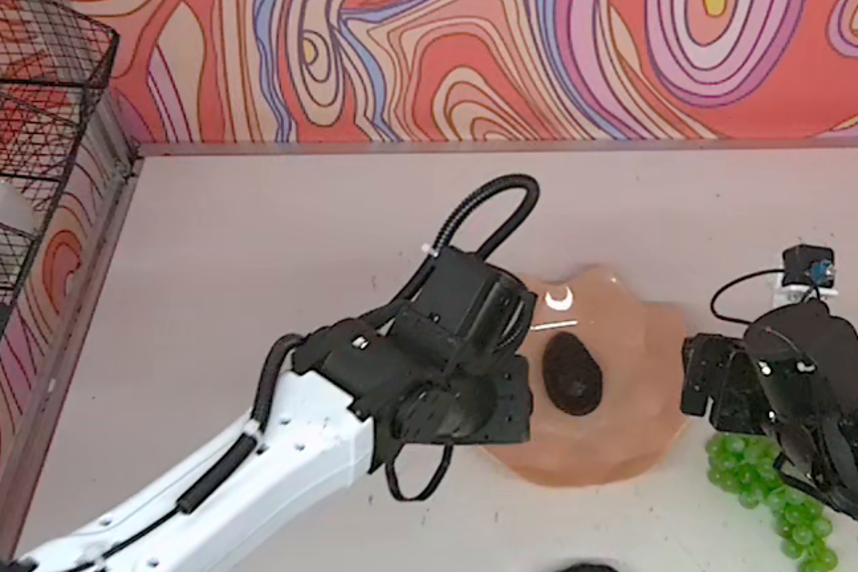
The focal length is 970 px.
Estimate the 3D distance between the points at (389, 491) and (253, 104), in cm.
70.8
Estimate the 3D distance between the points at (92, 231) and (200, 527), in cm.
84.5
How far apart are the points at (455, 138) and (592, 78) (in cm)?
19.9
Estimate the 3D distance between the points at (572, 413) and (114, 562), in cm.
57.8
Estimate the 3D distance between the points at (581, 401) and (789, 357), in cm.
38.8
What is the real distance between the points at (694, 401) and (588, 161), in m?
0.575
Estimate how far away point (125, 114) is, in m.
1.225
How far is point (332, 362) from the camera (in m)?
0.569
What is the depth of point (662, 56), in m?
1.188
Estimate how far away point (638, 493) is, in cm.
93.7
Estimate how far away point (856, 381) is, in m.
0.601
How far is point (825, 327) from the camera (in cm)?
60.3
